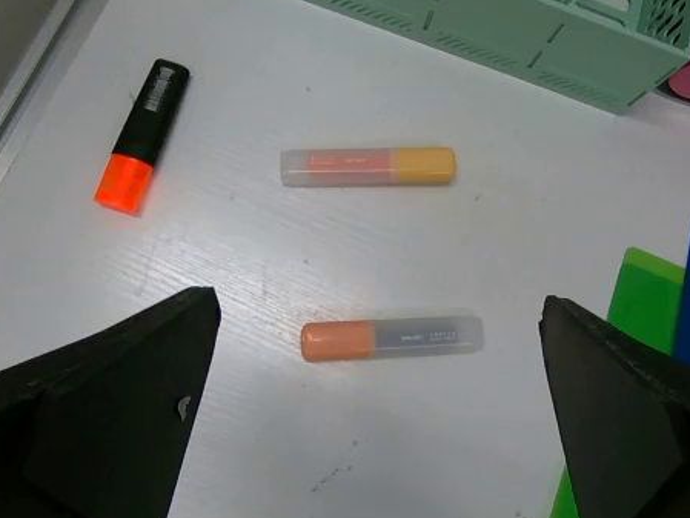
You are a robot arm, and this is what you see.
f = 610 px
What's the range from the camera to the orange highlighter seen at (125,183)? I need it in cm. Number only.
38

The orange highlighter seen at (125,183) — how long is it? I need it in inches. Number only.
4

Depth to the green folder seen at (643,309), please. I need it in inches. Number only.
17

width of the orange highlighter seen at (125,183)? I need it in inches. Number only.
1

